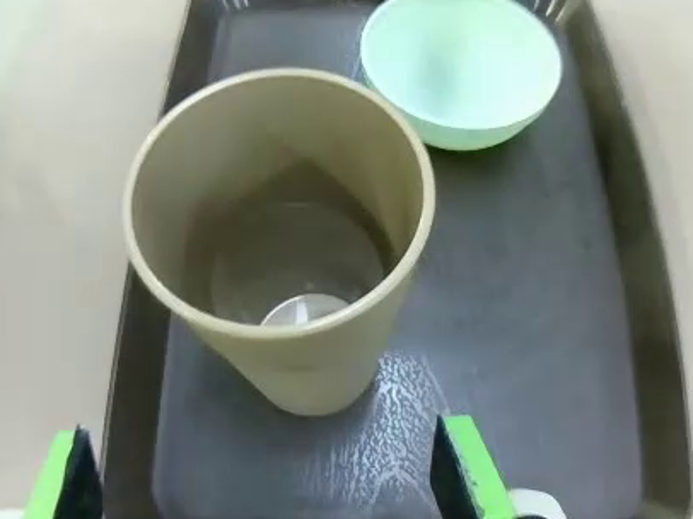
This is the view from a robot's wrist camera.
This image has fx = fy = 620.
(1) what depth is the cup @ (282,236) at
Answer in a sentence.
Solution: It's 270 mm away.
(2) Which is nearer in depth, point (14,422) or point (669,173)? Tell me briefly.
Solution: Point (14,422), by the look of it.
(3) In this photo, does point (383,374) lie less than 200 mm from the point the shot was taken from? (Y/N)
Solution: N.
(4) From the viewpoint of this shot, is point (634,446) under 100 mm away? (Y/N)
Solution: N.
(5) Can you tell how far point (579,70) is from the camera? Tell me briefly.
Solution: Approximately 395 mm.
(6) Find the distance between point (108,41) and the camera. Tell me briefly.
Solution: About 421 mm.
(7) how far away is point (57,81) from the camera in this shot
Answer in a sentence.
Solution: Its depth is about 406 mm.
